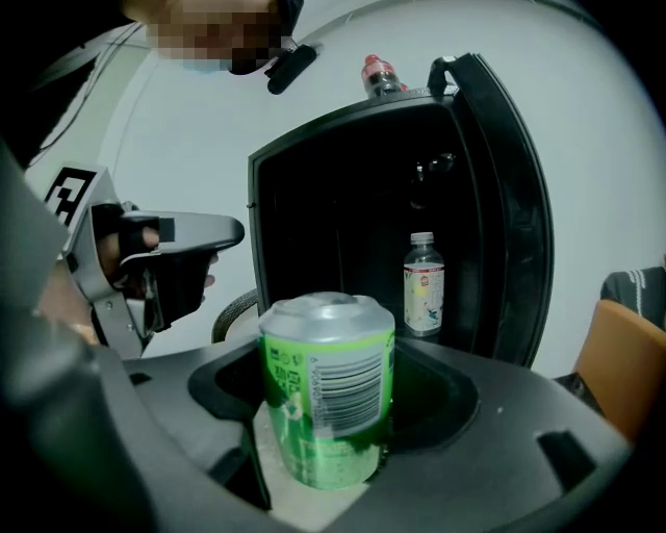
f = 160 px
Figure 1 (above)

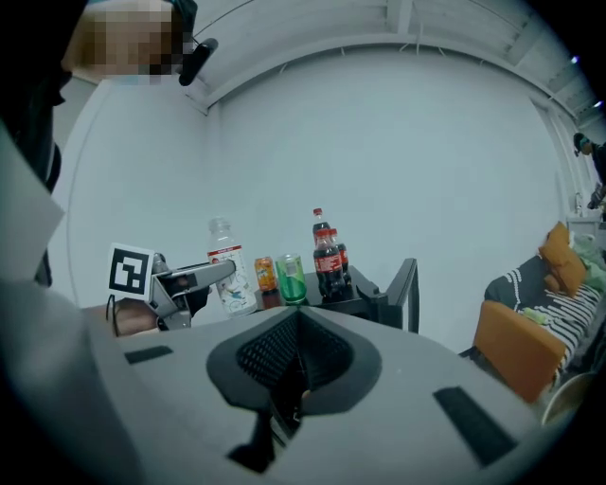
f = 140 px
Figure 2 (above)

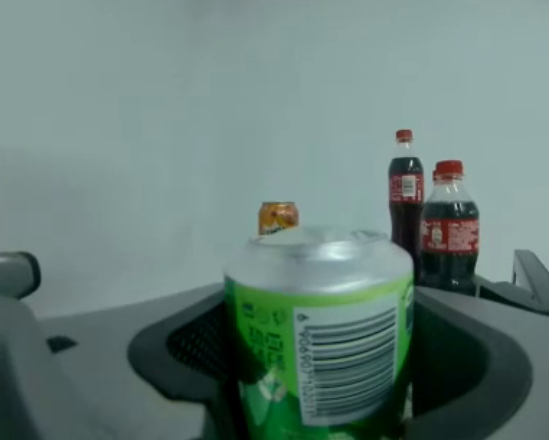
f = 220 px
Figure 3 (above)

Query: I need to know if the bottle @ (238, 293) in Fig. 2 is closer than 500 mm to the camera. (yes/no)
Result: yes
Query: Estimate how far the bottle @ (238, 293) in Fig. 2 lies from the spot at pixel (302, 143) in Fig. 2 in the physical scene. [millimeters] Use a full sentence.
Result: The Euclidean distance from the spot at pixel (302, 143) in Fig. 2 to the bottle @ (238, 293) in Fig. 2 measures 934 mm.
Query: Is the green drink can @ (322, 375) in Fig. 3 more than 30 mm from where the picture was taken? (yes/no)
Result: yes
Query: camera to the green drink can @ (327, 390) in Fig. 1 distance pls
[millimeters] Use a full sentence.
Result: The camera sees the green drink can @ (327, 390) in Fig. 1 at a depth of 51 mm.
